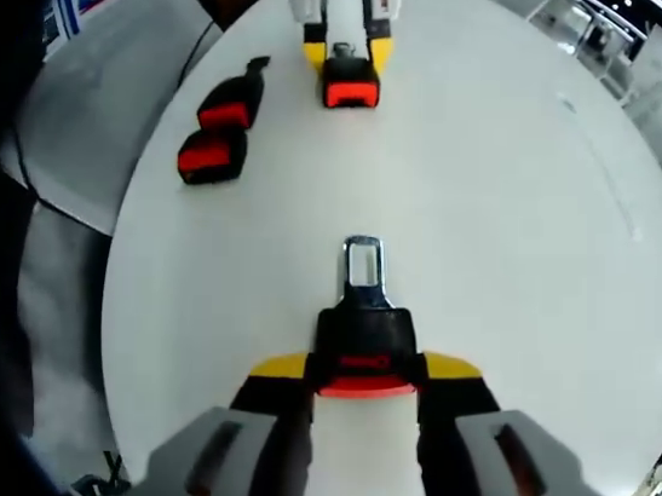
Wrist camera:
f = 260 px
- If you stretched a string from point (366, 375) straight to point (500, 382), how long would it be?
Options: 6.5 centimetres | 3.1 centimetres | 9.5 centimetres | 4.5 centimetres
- 9.5 centimetres
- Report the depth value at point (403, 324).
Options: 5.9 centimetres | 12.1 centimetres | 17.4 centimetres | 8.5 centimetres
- 12.1 centimetres
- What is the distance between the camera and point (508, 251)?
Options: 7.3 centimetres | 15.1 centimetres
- 15.1 centimetres
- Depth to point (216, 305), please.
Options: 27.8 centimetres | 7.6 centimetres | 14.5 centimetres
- 14.5 centimetres
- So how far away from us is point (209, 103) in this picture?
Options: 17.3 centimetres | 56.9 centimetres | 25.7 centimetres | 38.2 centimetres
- 17.3 centimetres
